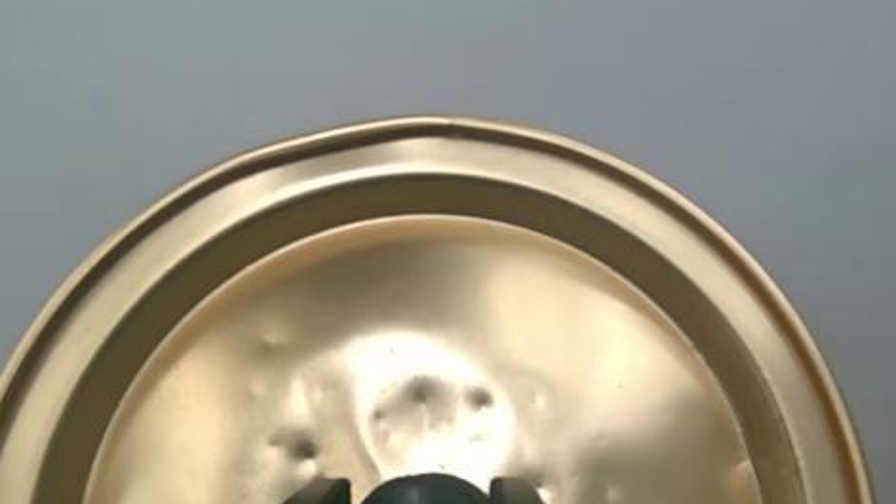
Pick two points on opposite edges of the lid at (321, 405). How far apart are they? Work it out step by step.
True size: about 15.9 cm
Edges: (3, 377), (861, 453)
Apparent size = sqrt((861 - 3)^2 + (453 - 377)^2) = 861 px
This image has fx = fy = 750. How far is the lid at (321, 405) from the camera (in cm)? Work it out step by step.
Distance = focal length * true size / apparent size = 750 * 15.9 / 861 = 13.9 cm
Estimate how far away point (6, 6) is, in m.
0.233
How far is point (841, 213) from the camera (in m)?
0.321
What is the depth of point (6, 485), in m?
0.132
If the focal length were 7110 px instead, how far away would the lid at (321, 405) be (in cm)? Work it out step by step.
Distance = focal length * true size / apparent size = 7110 * 15.9 / 861 = 131.3 cm
